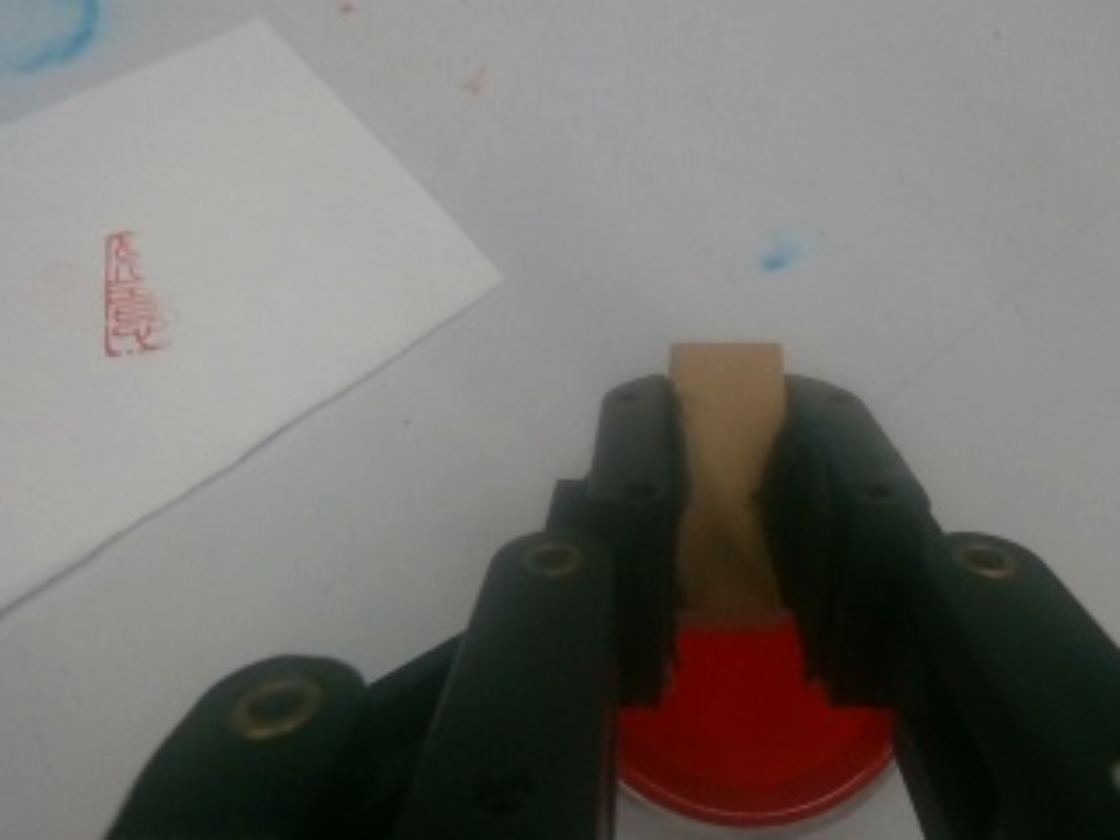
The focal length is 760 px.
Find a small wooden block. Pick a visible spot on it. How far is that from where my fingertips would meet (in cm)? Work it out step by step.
Where the fingertips would meet: pixel (723, 463), depth ≈ 11.2 cm
Small wooden block: pixel (729, 376), depth ≈ 10.4 cm
Forward = object depth − fingertip depth = 10.4 − 11.2 = -0.8 cm
Right of the fingertips ≈ 0.0 cm
Down from the fingertips ≈ -1.2 cm
Total distance = √(forward² + right² + down²) = √((-0.8)² + 0.0² + (-1.2)²) = 1.4 cm
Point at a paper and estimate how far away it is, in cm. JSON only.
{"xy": [194, 253], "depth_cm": 17.3}
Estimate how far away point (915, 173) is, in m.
0.22
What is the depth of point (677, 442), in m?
0.10
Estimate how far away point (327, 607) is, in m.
0.15
